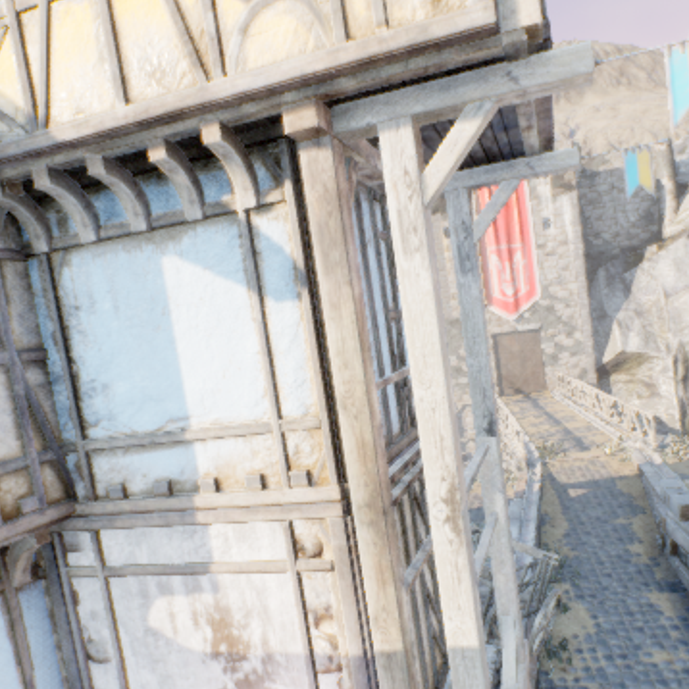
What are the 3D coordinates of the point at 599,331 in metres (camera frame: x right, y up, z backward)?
(16.25, 0.69, -38.35)

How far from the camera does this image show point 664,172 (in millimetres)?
38639

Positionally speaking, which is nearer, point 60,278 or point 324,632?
point 324,632

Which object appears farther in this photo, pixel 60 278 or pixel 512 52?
pixel 60 278

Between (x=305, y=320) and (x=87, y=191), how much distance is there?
226 centimetres

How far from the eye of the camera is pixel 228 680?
5425 mm

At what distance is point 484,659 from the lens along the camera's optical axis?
4.54 meters

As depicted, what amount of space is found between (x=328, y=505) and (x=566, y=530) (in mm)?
13243

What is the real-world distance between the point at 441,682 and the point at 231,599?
10.3ft

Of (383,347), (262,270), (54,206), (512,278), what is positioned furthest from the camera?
(512,278)

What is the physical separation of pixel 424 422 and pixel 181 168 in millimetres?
2681

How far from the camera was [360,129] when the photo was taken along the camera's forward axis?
180 inches

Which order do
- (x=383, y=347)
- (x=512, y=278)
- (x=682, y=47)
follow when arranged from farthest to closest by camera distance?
1. (x=512, y=278)
2. (x=383, y=347)
3. (x=682, y=47)

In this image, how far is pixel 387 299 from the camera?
22.4ft

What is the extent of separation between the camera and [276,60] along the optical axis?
4287 mm

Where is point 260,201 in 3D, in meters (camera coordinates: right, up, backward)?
(-0.64, 1.10, -4.99)

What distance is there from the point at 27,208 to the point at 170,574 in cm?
339

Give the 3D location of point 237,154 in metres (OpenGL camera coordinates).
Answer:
(-0.77, 1.38, -4.76)

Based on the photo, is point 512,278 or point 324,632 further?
point 512,278

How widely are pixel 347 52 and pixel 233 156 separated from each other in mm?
1177

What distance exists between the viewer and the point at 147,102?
4.57m

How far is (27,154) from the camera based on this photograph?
4.97m

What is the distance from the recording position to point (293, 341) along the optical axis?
5.01 m
